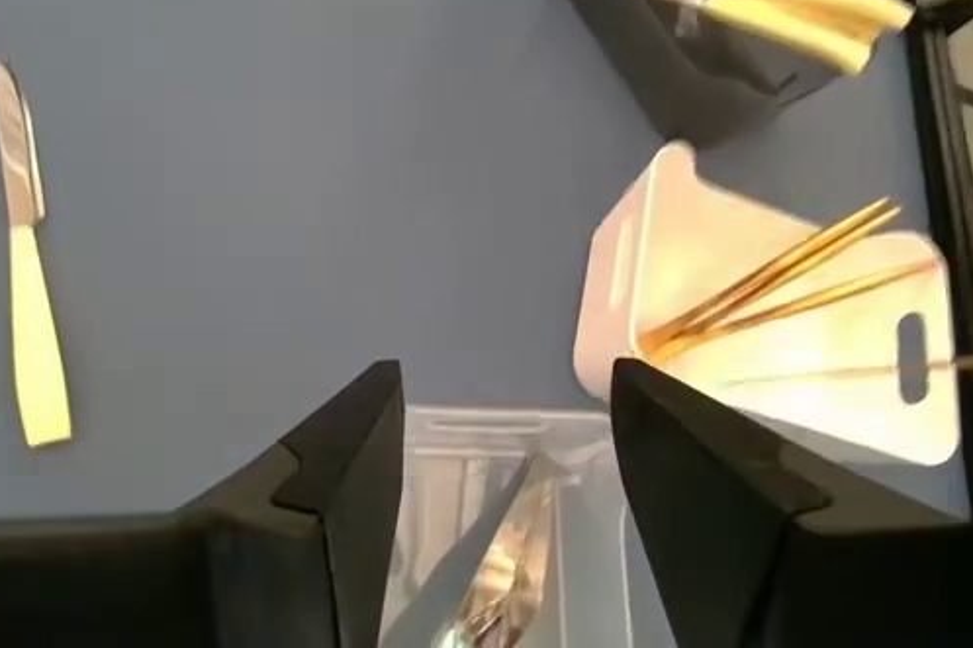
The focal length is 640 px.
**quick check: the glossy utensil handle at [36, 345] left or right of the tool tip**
Left.

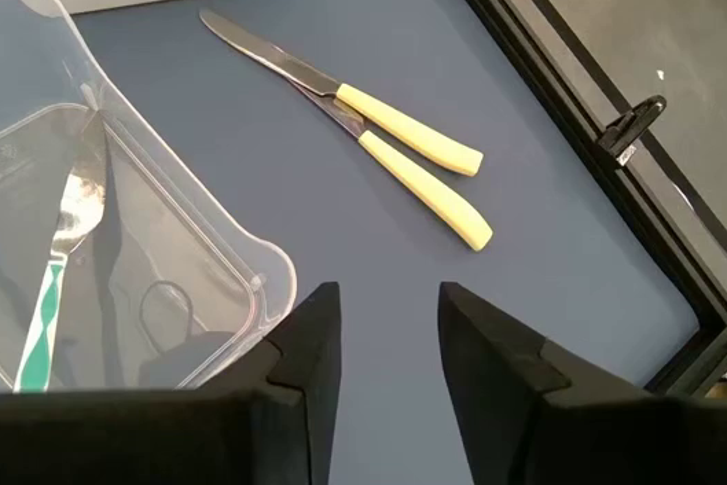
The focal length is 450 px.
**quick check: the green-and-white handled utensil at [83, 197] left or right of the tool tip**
Left.

